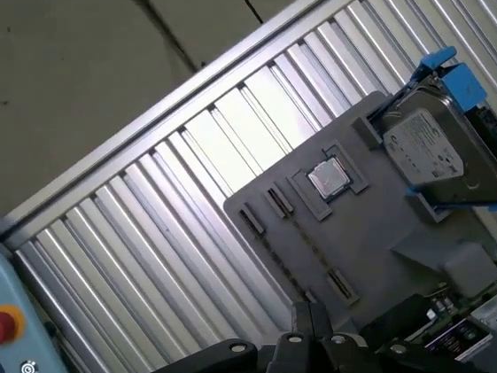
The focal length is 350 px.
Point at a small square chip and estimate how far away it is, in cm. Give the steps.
Location: (330, 179)
Opposite edges: (319, 164), (339, 192)
Apparent span = √((339 − 319)² + (192 − 164)²) = 34 px
True span ≈ 3.5 cm
Distance from the camera = focal length × true span ÷ apparent span = 350 × 3.5 ÷ 34 = 36.0 cm
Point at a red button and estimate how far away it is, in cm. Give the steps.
Location: (6, 321)
Opposite edges: (7, 314), (7, 340)
Apparent span = 340 − 314 = 26 px
True span ≈ 2.5 cm
Distance from the camera = focal length × true span ÷ apparent span = 350 × 2.5 ÷ 26 = 33.7 cm
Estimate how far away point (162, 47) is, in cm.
112.8
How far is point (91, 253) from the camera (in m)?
0.378
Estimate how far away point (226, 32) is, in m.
1.131
